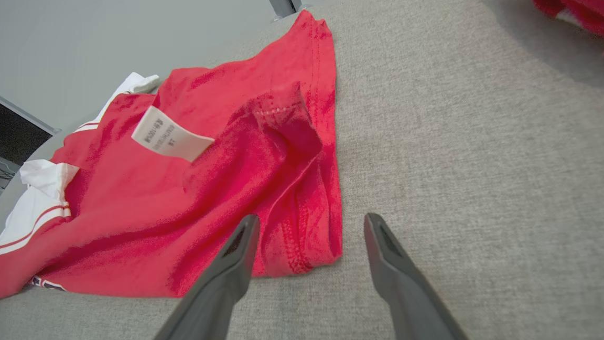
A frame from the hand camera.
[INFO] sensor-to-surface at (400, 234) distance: 11.3 cm
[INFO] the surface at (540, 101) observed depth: 11.9 cm
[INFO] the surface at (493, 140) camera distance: 11.9 cm
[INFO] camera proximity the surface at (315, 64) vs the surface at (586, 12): The surface at (586, 12)
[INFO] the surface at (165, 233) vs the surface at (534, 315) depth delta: 8.2 cm
